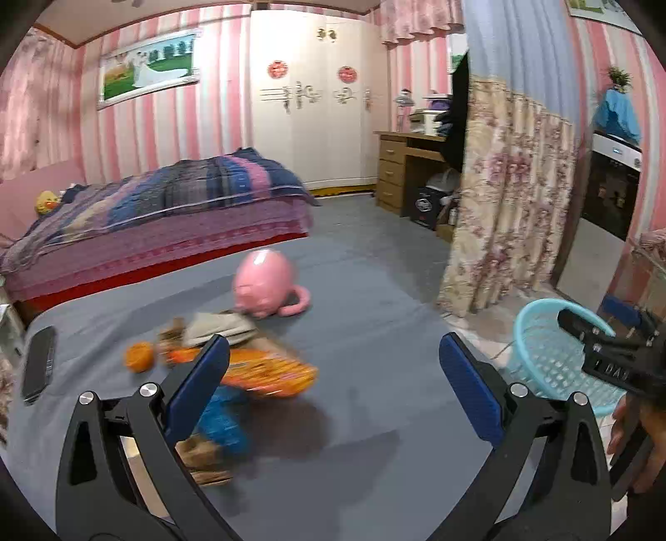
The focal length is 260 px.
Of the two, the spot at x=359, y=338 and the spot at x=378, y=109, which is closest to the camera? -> Closer: the spot at x=359, y=338
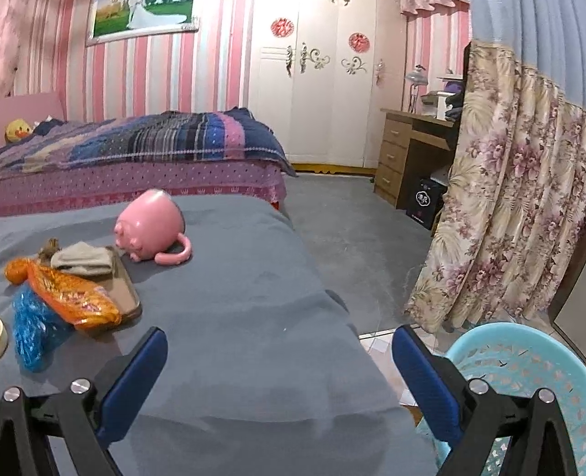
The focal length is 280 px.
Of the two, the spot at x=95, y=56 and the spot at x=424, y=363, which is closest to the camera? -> Closer: the spot at x=424, y=363
